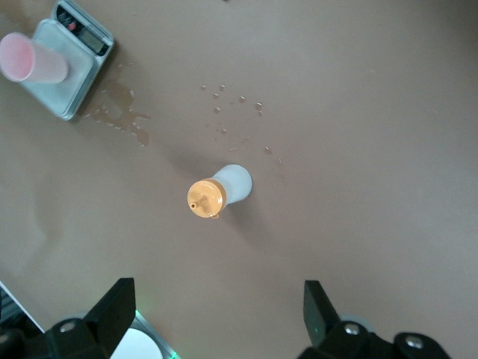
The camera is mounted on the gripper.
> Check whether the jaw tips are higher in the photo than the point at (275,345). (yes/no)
yes
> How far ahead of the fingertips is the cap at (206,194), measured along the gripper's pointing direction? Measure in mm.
241 mm
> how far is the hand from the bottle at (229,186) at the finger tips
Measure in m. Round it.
0.29 m
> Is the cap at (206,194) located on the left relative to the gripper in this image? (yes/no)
yes
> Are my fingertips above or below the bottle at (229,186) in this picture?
below
